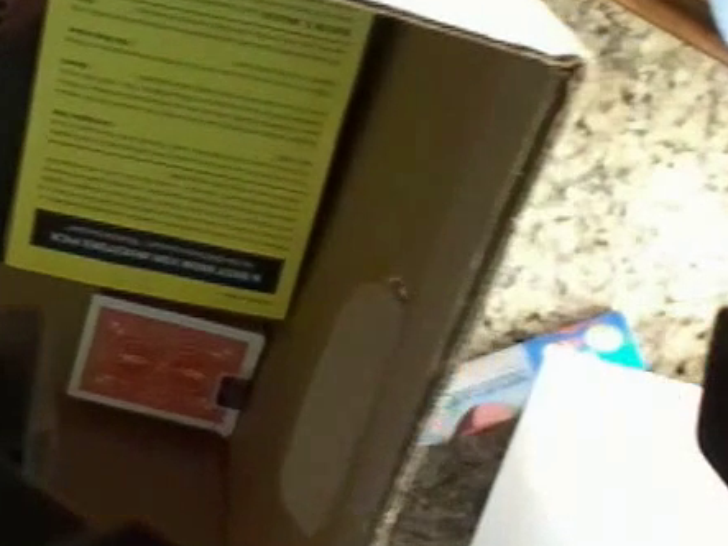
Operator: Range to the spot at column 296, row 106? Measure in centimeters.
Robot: Its depth is about 54 cm.
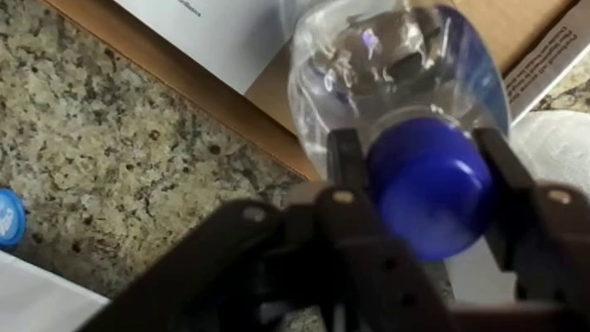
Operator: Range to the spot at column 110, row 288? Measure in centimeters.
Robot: Its depth is about 42 cm.
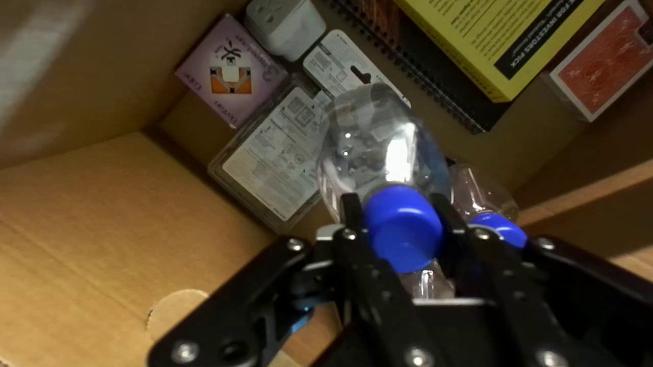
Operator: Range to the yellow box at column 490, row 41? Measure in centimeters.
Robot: Its depth is about 31 cm.
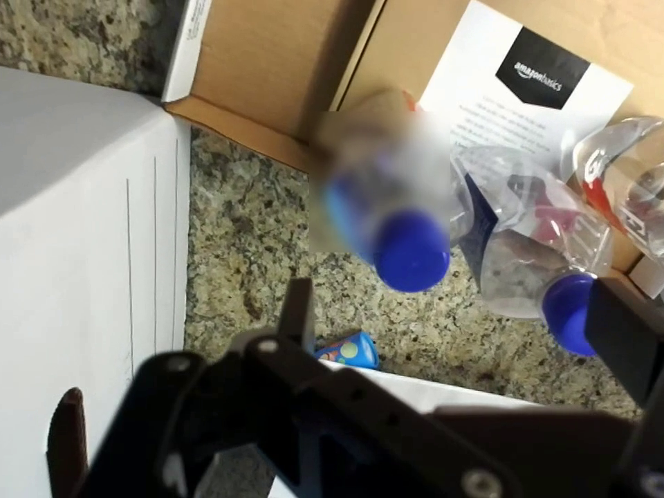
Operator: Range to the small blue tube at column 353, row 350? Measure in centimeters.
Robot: Its depth is about 44 cm.
